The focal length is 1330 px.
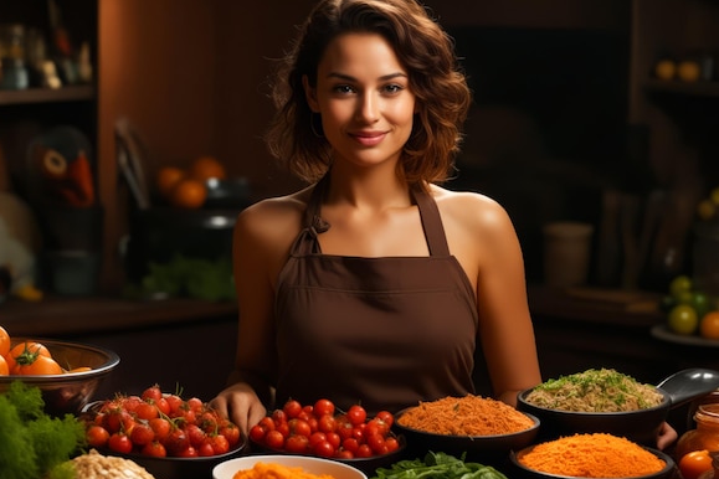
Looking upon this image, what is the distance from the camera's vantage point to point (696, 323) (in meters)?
4.37

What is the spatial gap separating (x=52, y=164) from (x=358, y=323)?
2.37 m

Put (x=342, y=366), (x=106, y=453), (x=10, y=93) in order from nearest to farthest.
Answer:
(x=106, y=453) < (x=342, y=366) < (x=10, y=93)

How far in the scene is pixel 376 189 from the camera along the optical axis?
8.92ft

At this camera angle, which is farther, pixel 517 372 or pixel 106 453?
pixel 517 372

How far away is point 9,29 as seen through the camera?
178 inches

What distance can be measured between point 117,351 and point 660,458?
2872 mm

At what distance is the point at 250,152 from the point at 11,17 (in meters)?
1.08

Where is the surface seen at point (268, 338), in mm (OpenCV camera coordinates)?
(-193, 210, 2837)

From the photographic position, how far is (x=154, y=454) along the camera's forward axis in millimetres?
2017

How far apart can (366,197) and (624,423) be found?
80 cm

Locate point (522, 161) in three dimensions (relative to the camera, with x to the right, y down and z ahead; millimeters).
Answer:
(607, -289, 4972)

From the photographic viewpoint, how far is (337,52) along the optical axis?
2575 mm

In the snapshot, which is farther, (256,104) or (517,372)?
(256,104)

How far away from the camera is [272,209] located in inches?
111

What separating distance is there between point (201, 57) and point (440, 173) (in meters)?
2.70

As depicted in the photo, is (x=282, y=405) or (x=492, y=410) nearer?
(x=492, y=410)

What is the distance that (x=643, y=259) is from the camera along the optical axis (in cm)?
475

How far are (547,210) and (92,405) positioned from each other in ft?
9.59

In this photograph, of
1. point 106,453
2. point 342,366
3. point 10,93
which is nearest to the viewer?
point 106,453

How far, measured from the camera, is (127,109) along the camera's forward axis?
496 cm

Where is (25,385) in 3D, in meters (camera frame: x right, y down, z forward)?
(-0.51, 0.22, 2.05)

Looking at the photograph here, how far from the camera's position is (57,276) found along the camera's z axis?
4723 mm
